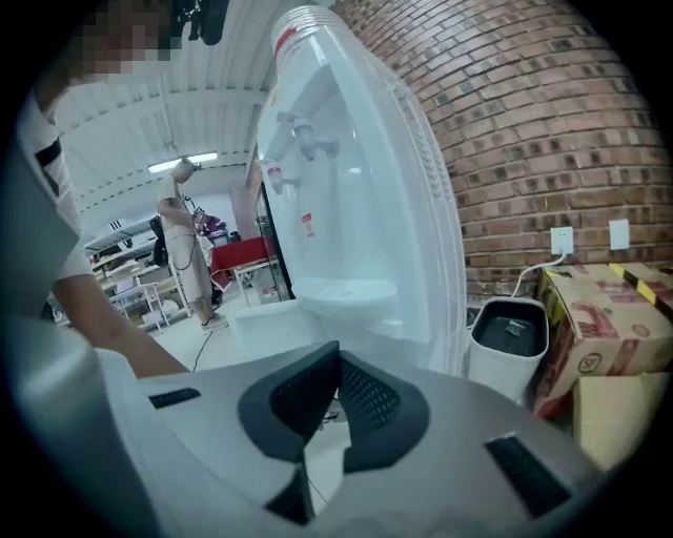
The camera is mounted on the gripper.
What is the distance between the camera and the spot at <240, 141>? Around 86.1 inches.
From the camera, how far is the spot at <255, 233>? The camera is 135.7 inches from the spot at <255, 233>.
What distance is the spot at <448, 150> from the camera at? The spot at <448, 150> sits about 17.2 inches away.
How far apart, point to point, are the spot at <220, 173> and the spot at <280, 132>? I'd say 155.4 inches.
